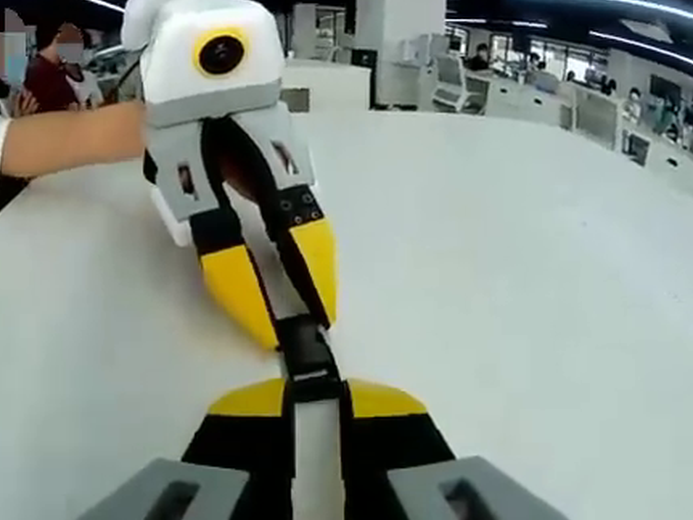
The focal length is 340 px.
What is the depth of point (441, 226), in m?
0.249
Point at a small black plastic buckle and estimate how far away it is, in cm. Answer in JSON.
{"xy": [314, 377], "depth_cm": 13.4}
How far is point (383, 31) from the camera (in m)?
4.106
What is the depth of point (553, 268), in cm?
20.0
